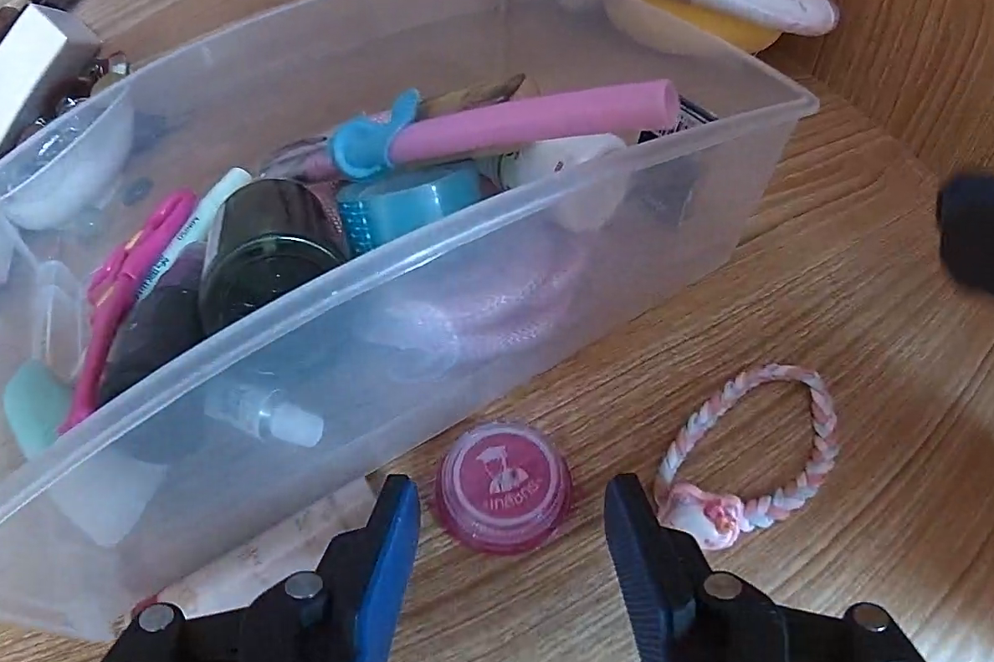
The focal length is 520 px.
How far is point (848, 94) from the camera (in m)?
0.264
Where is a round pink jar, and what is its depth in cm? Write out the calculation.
Position in the image: (504, 488)
Edge pixels: (434, 488), (571, 488)
Size in the image = 571 - 434 = 137 px
Physical size ≈ 3.4 cm
Depth = focal length · physical size / size in the image = 520 · 3.4 / 137 = 12.9 cm
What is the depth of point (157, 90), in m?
0.140
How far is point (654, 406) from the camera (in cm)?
14.7
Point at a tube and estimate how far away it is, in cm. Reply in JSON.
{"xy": [261, 555], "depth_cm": 10.9}
